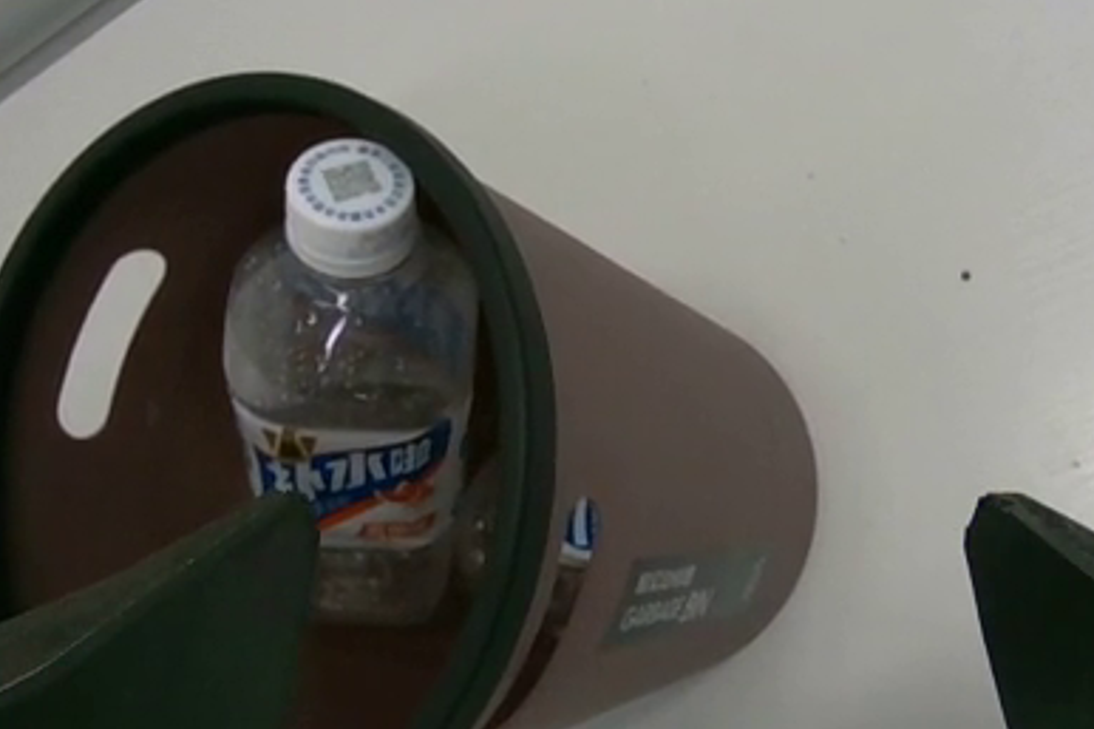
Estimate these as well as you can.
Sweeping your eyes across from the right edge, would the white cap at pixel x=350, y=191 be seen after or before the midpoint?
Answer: after
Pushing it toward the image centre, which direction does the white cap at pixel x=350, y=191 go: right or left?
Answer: right
